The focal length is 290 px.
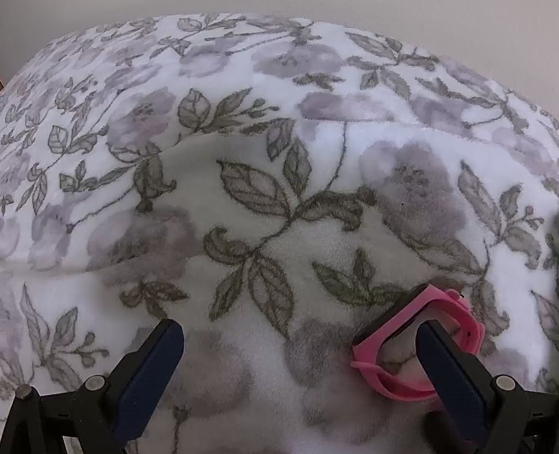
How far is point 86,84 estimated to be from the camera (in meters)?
0.236

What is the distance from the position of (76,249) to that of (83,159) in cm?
7.8

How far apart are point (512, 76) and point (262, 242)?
1.029 feet

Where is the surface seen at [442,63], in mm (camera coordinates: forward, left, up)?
(212, -152, 159)

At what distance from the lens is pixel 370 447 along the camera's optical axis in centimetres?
9.9

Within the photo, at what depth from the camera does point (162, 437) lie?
0.343 ft

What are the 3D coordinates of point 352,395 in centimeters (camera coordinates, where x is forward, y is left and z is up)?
(11.1, -3.2, -7.6)

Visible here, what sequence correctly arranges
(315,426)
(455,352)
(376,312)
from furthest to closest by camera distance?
(376,312) → (315,426) → (455,352)

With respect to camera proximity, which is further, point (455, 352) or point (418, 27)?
point (418, 27)

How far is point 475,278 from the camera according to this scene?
0.129m

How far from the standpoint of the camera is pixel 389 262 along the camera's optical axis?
0.137 metres

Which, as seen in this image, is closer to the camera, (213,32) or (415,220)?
(415,220)

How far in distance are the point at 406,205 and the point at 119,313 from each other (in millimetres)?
168

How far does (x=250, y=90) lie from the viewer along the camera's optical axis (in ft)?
0.651

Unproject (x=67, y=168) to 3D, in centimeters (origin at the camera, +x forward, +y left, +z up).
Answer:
(18.2, 17.0, 4.9)

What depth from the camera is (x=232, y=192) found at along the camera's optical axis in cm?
16.0

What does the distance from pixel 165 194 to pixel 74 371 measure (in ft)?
0.391

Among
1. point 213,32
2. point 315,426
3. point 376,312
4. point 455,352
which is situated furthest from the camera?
point 213,32

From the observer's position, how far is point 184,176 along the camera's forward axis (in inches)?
6.54

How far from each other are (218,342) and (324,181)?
0.101 m

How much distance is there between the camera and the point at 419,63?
0.211 m

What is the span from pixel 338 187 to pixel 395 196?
0.033m
